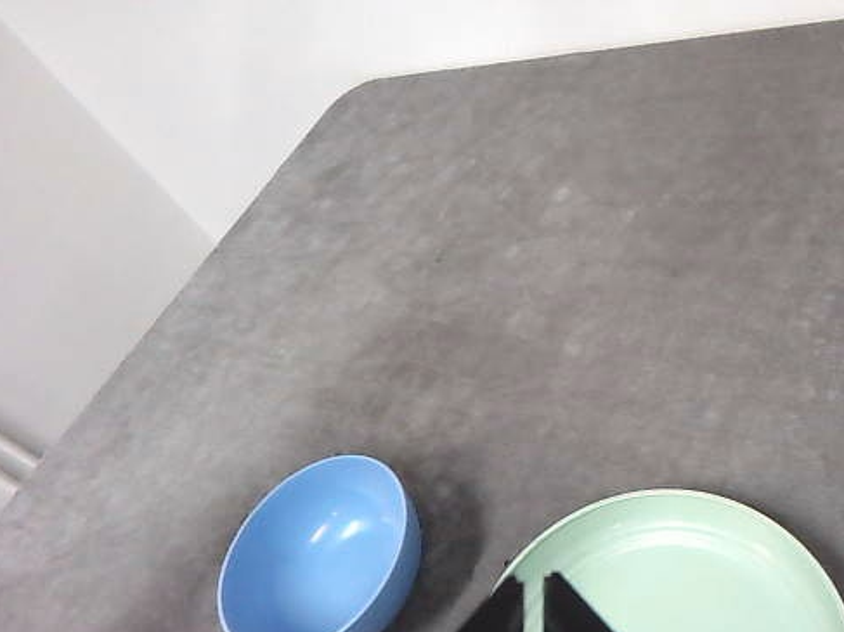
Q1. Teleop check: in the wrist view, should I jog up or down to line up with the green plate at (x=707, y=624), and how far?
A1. down 177 mm

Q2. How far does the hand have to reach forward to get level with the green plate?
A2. 234 mm

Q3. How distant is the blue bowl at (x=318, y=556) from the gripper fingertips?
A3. 437 mm

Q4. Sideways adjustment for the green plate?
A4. right 92 mm

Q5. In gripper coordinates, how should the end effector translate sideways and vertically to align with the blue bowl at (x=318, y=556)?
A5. left 144 mm / down 211 mm

